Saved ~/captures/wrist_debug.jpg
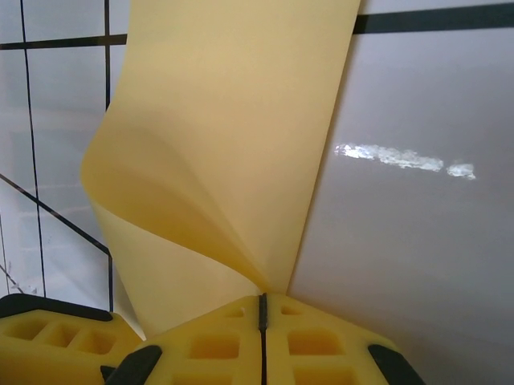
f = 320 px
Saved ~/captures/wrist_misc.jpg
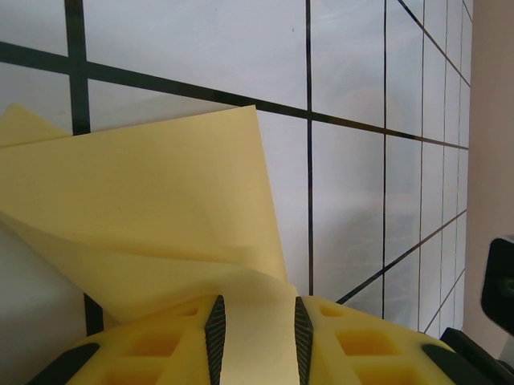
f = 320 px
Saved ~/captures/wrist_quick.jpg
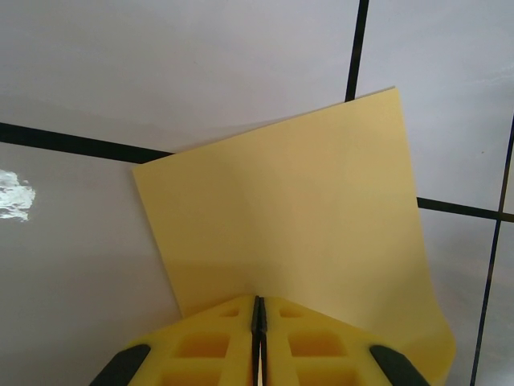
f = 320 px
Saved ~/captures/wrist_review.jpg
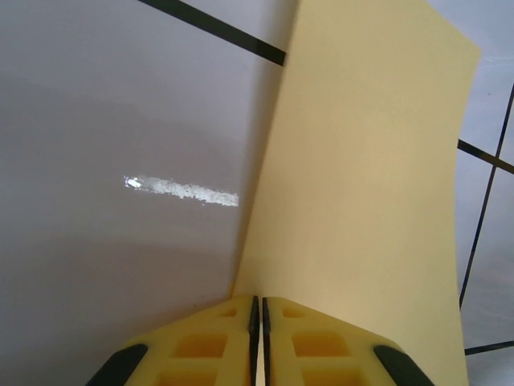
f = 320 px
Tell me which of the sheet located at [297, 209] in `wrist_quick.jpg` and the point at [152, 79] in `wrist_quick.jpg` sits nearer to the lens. The point at [152, 79] in `wrist_quick.jpg`
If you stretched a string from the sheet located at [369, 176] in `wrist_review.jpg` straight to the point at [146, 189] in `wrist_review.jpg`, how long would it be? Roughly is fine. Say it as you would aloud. Seventy-seven millimetres
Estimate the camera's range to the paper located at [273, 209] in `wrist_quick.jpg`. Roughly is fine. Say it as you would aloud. Ninety-five millimetres
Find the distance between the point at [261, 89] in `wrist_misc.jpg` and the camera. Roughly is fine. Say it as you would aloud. One hundred twenty-one millimetres
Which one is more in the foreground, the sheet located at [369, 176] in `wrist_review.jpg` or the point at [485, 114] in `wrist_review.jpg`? The sheet located at [369, 176] in `wrist_review.jpg`
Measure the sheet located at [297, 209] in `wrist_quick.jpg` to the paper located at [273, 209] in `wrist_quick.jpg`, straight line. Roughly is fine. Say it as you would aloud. Eight millimetres
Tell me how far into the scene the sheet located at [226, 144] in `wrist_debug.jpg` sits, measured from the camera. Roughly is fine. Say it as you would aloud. Ninety-eight millimetres
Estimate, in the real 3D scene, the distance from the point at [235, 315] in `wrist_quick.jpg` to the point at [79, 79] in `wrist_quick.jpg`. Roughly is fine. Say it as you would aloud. Sixty-six millimetres
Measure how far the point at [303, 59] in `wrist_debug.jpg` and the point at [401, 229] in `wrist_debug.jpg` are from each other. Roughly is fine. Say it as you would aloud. Forty-eight millimetres
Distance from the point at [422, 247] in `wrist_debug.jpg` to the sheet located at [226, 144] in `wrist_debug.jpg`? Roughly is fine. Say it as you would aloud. Sixty millimetres
